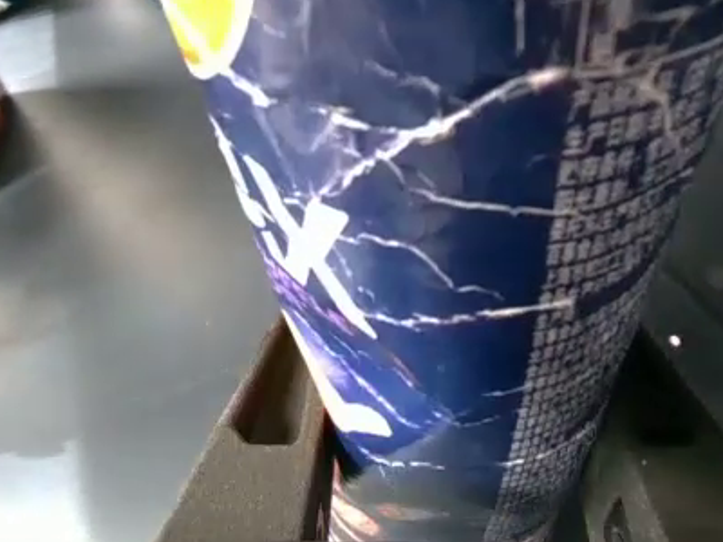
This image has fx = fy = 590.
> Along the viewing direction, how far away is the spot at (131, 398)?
21.5 centimeters
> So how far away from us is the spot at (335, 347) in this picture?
6.9 centimeters
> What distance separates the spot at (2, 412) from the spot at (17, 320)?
4.1 centimeters
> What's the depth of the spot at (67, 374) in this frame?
22.3 centimeters
